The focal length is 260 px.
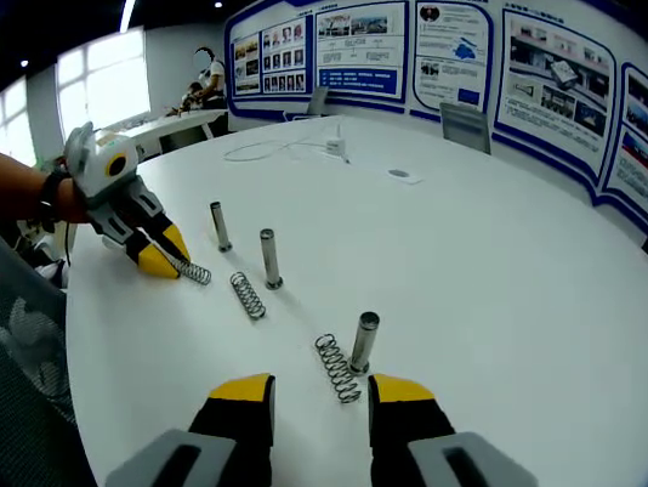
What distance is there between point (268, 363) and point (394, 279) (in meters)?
0.143

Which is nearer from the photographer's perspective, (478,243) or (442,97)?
(478,243)

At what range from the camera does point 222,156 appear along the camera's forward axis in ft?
2.021

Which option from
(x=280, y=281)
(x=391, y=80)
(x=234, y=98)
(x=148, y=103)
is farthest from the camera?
(x=234, y=98)

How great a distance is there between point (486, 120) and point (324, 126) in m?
1.109

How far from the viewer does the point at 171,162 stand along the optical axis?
2.024 ft

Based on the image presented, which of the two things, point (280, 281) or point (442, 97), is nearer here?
point (280, 281)

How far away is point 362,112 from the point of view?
2408 millimetres

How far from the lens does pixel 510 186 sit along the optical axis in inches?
20.27

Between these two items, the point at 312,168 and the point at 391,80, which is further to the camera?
the point at 391,80

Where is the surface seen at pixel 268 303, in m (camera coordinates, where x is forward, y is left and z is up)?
(0.219, 0.049, -0.052)

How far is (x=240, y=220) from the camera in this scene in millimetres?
337

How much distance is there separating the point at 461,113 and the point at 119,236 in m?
1.562

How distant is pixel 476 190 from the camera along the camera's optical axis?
0.460 meters

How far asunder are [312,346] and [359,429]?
0.240ft

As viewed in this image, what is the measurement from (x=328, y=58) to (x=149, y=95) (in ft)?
10.108

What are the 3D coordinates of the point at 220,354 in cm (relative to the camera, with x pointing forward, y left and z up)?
(17.4, 8.0, -8.5)

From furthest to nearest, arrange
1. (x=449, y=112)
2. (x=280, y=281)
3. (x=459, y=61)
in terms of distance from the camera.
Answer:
1. (x=459, y=61)
2. (x=449, y=112)
3. (x=280, y=281)

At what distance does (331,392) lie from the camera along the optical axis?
0.152 m

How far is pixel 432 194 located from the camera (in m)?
0.419

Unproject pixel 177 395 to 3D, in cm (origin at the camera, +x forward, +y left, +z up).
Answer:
(14.0, 10.7, -10.8)

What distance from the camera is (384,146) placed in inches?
27.21

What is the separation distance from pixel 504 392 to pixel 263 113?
4162 millimetres
